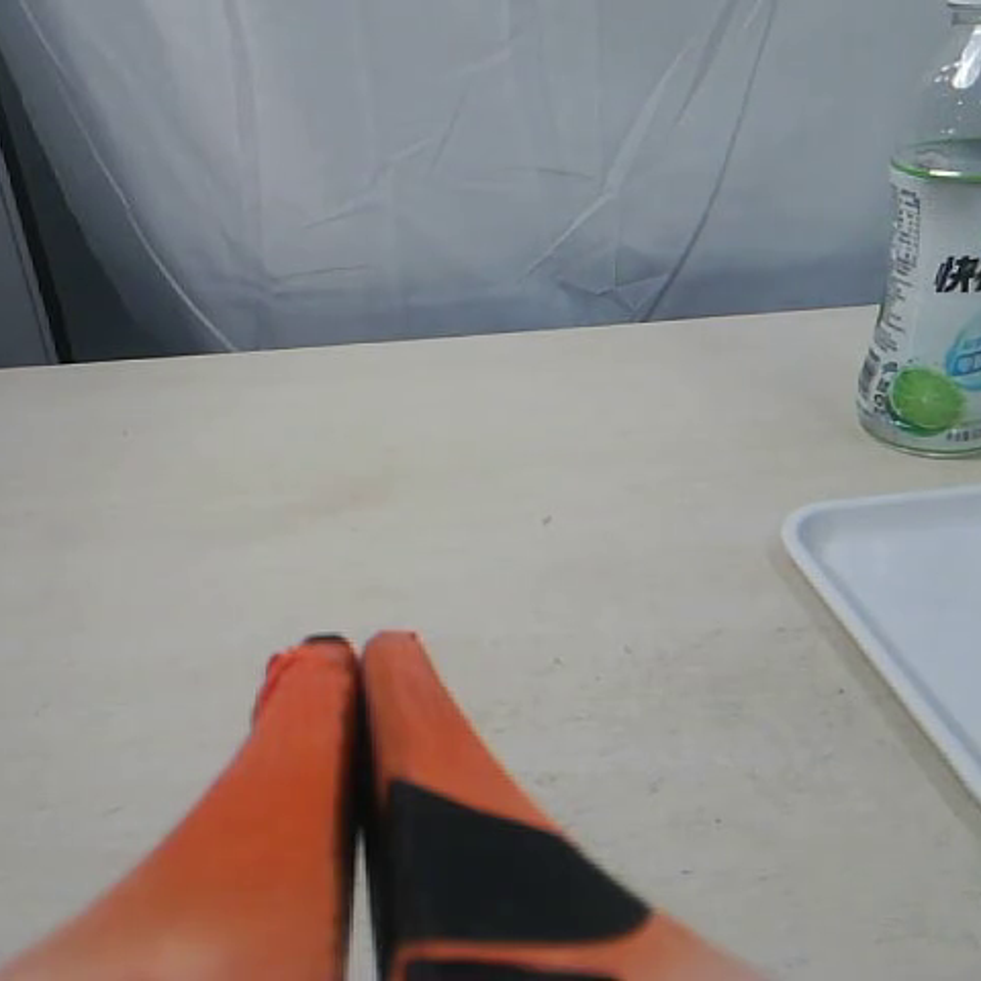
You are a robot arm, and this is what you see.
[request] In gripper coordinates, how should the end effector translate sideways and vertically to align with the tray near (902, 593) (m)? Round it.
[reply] It's 0.24 m right and 0.14 m down in the gripper's frame.
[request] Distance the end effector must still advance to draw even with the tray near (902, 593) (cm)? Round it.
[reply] 28 cm more.
